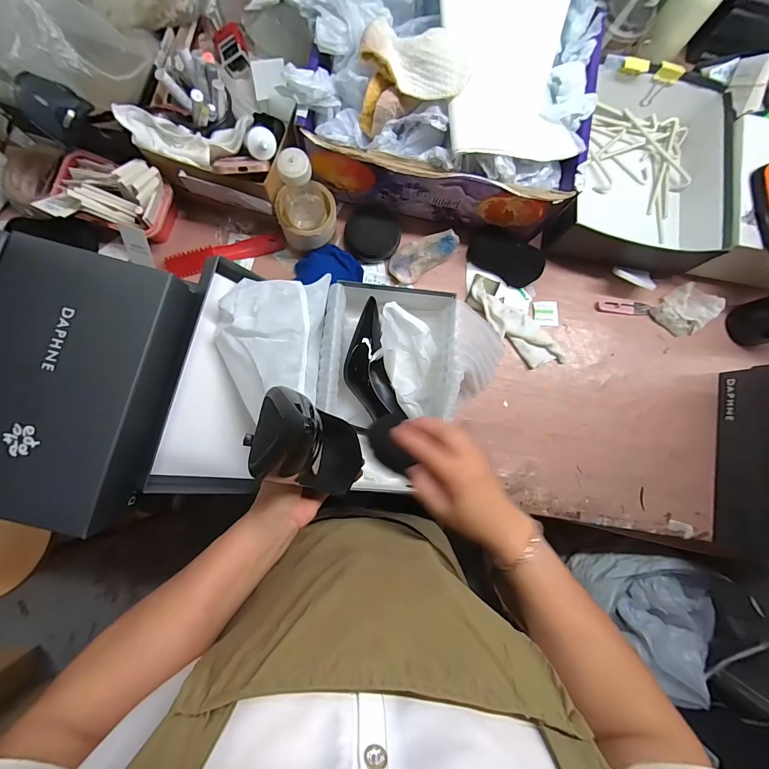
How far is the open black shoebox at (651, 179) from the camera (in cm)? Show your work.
Opposite edges: (622, 57), (622, 267)
Real size ≈ 36.5 cm
Size in pixels = 267 − 57 = 210 px
Focal length ≈ 360 px
Depth = focal length × real size / size in pixels = 360 × 36.5 / 210 = 62.6 cm
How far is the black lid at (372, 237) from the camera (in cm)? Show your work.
Opposite edges: (373, 203), (373, 263)
Real size ≈ 10.1 cm
Size in pixels = 263 − 203 = 60 px
Depth = focal length × real size / size in pixels = 360 × 10.1 / 60 = 60.6 cm
